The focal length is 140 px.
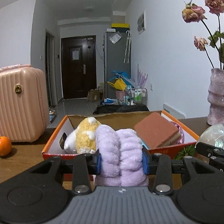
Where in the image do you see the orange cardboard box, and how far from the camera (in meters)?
(53, 138), 0.299 meters

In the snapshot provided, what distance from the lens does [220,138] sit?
15.5 cm

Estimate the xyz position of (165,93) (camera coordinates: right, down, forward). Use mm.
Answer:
(586, -206, 1450)

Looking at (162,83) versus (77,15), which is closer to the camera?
(162,83)

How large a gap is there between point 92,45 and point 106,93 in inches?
86.94

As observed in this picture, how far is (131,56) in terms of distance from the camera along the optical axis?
283.0 cm

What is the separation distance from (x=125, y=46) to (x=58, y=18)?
2.622 m

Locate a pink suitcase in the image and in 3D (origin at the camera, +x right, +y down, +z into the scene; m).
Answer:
(10,103), at (-0.315, -0.027, 0.345)

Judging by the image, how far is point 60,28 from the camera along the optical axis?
154.72 inches

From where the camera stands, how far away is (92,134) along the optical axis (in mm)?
266

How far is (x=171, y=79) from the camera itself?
129.8cm

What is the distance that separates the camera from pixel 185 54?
99.5 centimetres

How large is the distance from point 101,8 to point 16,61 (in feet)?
8.587

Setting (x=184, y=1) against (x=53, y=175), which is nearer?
(x=53, y=175)

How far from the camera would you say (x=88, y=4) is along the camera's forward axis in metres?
2.781

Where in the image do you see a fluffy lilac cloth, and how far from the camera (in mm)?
(121, 153), 126 mm

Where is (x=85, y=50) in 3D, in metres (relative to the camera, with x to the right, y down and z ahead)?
(-0.908, -2.065, 4.348)

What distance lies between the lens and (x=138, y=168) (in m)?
0.115

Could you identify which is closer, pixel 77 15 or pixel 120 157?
pixel 120 157

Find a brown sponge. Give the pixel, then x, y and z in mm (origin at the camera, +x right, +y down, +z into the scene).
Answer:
(156, 132), at (95, 44, 289)

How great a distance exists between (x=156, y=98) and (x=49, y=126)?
1969 millimetres

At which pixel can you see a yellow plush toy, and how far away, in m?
(85, 137), 0.263 m
